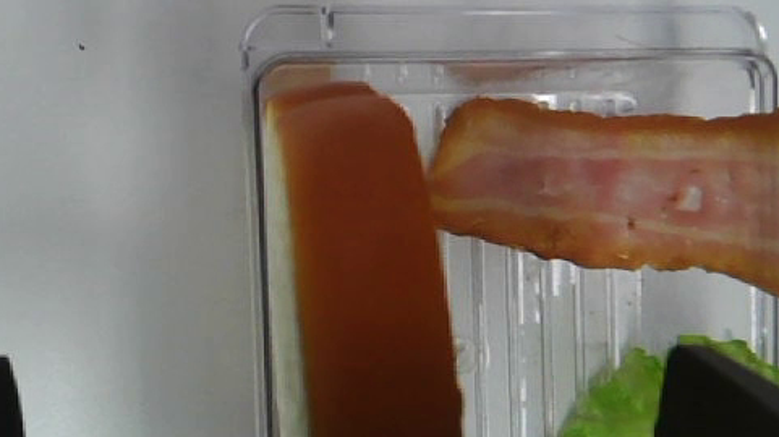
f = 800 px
Prompt: distance from camera to the bread slice? I need it in millimetres. Digits only.
Response: 93

Prompt: To get the bread slice straight ahead of the gripper, up or down in its camera view?
Response: up

